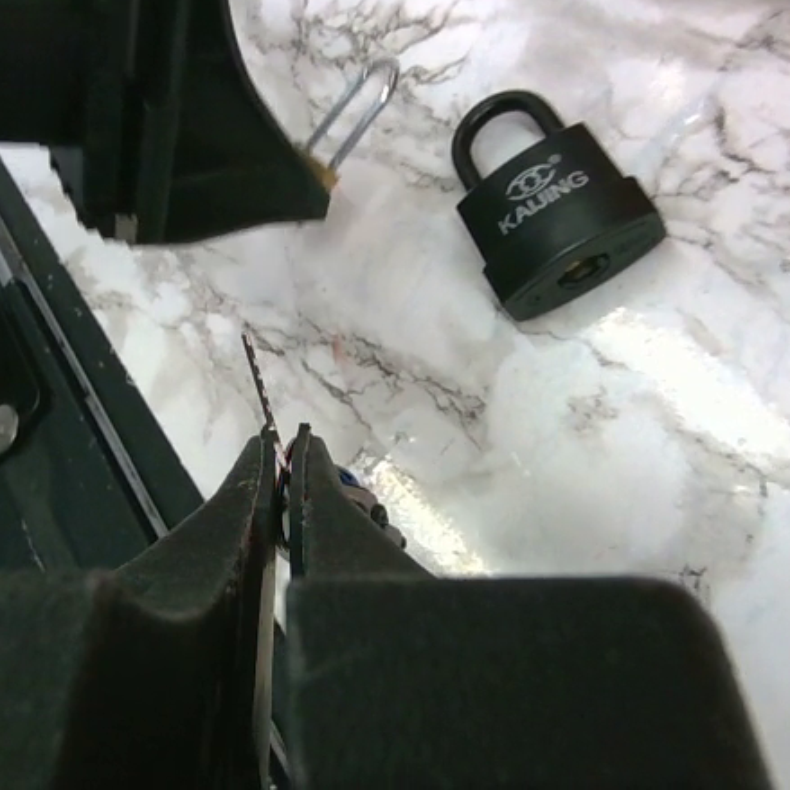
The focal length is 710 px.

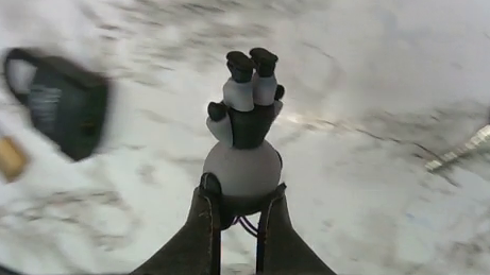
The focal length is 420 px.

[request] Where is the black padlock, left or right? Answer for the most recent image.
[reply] left
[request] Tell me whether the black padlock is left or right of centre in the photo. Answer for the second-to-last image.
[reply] right
